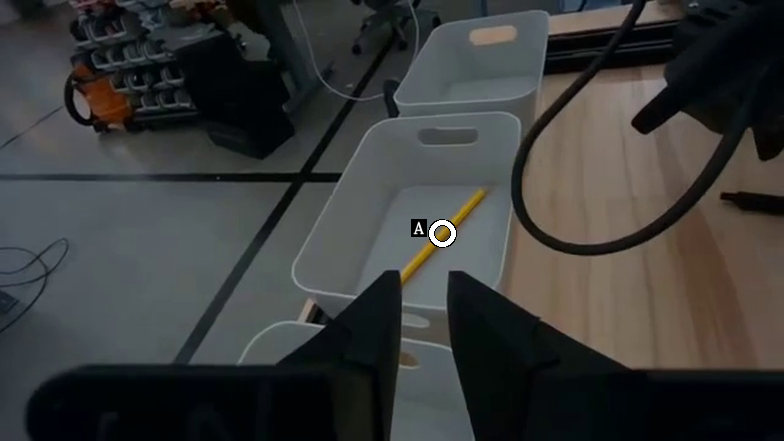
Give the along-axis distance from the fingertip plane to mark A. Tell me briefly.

23.3cm ahead.

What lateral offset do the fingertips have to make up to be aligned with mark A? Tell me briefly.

Something like 3.2cm to the right.

